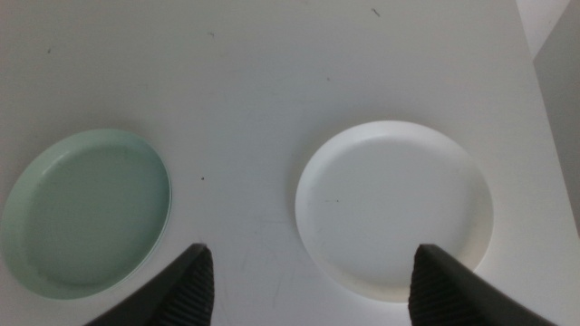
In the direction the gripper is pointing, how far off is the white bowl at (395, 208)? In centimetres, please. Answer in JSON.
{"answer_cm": 27.3}
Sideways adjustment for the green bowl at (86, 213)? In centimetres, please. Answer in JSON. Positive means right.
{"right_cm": -23.2}
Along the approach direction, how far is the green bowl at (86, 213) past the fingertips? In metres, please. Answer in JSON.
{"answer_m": 0.304}
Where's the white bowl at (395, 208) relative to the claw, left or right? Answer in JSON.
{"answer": "right"}
